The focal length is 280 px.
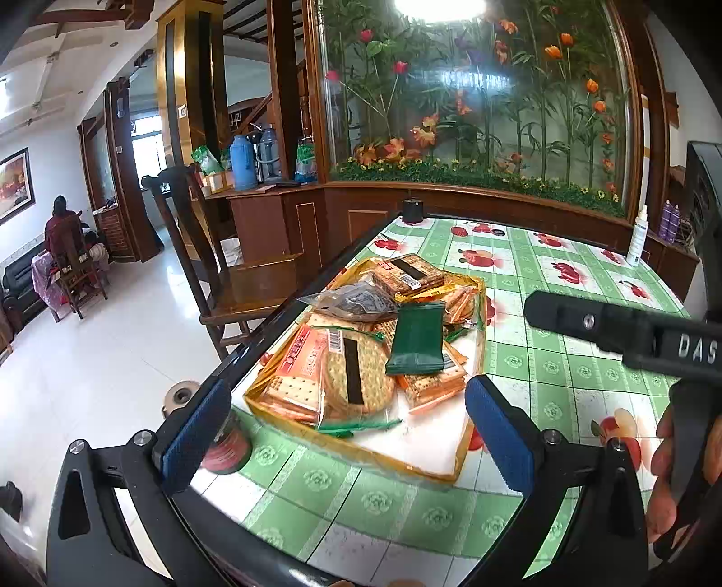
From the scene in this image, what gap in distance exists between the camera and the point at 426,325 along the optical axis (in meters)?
0.258

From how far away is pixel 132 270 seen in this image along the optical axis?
268.9 cm

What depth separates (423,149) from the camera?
123.9 centimetres

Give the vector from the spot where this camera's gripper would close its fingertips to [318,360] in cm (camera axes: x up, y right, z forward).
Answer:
(-2.0, -2.5, 10.6)

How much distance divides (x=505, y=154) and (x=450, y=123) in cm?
32.0

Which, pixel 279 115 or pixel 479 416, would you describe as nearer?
pixel 479 416

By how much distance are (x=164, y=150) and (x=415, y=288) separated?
7.921 feet

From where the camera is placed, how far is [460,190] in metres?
1.208

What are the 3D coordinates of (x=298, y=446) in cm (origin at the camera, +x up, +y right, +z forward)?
(-13.1, -4.3, 21.6)

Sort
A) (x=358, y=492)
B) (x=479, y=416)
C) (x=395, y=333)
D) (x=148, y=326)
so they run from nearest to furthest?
(x=479, y=416) < (x=358, y=492) < (x=395, y=333) < (x=148, y=326)

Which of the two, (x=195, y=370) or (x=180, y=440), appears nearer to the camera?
(x=180, y=440)

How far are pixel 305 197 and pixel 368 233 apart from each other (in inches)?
39.78

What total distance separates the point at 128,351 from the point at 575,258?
230.9cm

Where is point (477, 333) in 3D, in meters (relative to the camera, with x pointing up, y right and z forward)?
(-0.046, 0.160, 0.313)

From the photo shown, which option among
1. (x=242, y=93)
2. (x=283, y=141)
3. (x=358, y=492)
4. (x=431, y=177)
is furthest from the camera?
(x=242, y=93)

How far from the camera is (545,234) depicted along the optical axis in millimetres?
609

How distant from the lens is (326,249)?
5.524 ft

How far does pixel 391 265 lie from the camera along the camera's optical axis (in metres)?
0.336

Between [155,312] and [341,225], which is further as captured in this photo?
[155,312]

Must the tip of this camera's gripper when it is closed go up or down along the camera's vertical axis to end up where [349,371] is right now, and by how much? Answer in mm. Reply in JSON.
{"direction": "down", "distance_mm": 26}

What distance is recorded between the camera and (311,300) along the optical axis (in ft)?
0.948

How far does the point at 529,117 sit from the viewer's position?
37.19 inches

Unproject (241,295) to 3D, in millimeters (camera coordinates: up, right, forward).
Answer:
(2, -394, 988)

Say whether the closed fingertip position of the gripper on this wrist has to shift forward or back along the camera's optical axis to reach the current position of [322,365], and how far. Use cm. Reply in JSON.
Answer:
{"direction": "forward", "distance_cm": 8.6}

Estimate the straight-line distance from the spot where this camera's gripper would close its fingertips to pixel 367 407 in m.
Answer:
0.098

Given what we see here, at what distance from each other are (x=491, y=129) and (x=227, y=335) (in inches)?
61.11

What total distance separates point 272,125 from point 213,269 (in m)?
1.063
